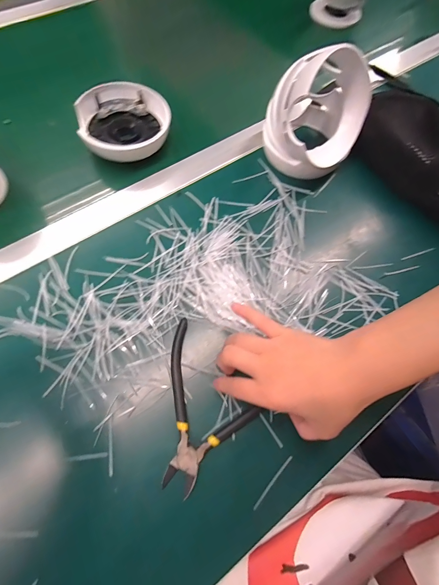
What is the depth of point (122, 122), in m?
0.365
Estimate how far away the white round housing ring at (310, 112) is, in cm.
35.7
